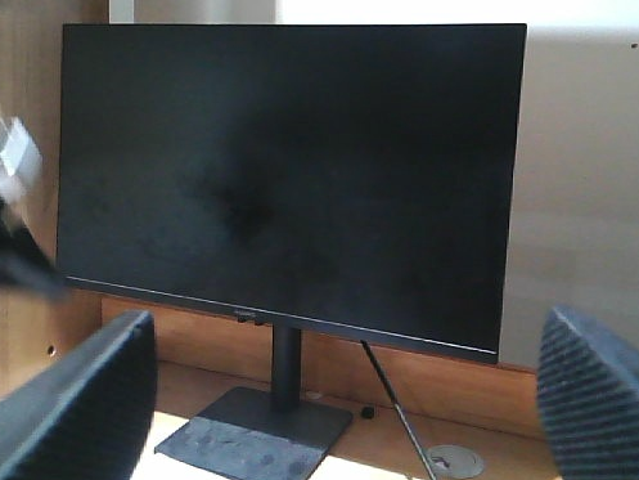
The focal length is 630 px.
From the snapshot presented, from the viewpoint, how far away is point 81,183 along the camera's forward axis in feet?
2.572

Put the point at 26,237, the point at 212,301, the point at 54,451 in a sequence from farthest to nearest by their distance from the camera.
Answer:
the point at 212,301 > the point at 26,237 > the point at 54,451

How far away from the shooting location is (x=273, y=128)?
2.205ft

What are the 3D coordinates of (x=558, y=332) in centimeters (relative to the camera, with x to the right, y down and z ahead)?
(4.1, 1.6, 10.9)

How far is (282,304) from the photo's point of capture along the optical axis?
0.692 meters

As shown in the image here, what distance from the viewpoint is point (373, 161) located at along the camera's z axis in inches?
24.95

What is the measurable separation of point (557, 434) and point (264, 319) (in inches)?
23.82

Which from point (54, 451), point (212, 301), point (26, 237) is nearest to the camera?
point (54, 451)

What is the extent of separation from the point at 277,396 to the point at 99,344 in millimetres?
750

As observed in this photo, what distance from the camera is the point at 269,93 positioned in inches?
26.32

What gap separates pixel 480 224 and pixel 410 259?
0.078 meters

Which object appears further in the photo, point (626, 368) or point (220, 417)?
point (220, 417)

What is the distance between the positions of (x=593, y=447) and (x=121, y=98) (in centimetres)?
73.2

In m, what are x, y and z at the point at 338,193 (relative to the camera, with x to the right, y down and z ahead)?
(0.019, -0.048, 0.652)

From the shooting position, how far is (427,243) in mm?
622

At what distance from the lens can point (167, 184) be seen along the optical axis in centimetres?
73.3

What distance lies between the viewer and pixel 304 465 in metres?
0.716

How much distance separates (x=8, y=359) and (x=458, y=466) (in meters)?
0.587

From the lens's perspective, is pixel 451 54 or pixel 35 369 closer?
pixel 451 54

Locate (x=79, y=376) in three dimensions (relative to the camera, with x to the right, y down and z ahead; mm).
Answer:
(-34, 19, 92)

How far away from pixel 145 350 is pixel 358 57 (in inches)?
22.14

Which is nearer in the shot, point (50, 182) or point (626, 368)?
point (626, 368)

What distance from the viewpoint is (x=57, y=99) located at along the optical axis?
863mm
